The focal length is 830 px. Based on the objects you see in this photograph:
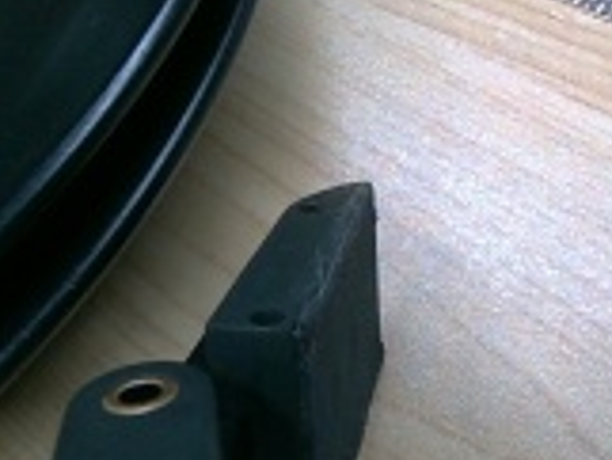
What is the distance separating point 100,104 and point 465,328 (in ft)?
0.170

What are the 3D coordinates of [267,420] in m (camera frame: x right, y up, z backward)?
(-0.003, -0.016, -0.072)

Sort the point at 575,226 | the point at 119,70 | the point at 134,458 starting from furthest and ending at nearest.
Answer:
the point at 575,226 > the point at 119,70 > the point at 134,458

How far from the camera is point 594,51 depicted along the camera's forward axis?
12.6cm

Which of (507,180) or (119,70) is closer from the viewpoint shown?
(119,70)

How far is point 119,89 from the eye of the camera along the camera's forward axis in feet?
0.297

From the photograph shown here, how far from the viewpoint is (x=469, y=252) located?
0.114 metres

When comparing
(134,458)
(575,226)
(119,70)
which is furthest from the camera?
(575,226)

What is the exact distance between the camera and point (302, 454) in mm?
72

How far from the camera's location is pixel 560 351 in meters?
0.104

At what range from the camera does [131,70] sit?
0.091 m

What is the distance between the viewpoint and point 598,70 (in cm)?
12.5

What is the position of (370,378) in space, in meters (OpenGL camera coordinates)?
(0.008, -0.018, -0.104)

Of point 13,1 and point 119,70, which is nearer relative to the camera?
point 119,70

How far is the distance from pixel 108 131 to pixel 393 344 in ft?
0.145

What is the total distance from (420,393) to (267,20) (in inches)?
2.74

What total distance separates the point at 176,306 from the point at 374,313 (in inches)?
1.14

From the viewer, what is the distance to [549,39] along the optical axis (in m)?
0.129

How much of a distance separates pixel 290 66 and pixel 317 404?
0.076 m

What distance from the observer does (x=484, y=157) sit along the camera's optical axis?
0.396ft

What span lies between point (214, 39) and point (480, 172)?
0.042 m

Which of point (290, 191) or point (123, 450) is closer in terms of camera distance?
point (123, 450)

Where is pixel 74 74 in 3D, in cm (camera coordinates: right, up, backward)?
(-2.5, 1.8, -10.2)
